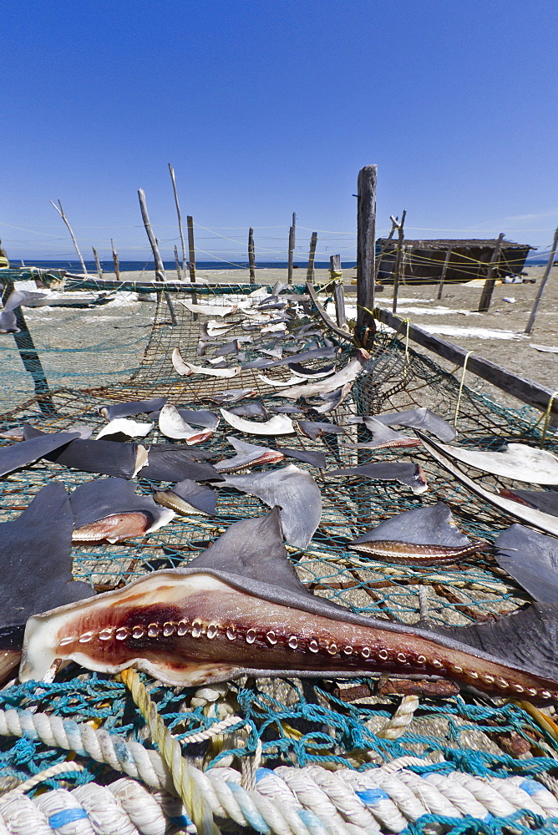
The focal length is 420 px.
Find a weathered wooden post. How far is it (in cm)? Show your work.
Pixel: (365, 252)
Opposite edges: (365, 346), (367, 165)
Size in pixels = √((367 − 365)² + (346 − 165)²) = 181 px
Real size ≈ 114.4 cm
Depth = focal length × real size ÷ size in pixels = 420 × 114.4 ÷ 181 = 265.5 cm
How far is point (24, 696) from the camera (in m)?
0.969
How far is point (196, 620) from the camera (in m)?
1.024
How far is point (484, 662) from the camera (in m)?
1.002
